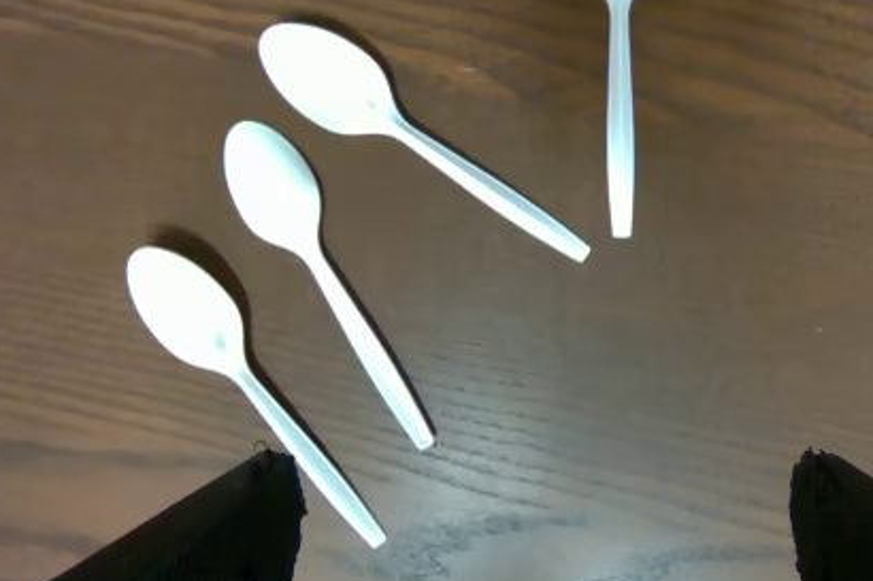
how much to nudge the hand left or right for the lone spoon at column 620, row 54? Right: 3.7 centimetres.
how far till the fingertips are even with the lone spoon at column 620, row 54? 23.9 centimetres.
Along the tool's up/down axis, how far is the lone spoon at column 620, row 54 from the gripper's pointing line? Up: 1.4 centimetres.
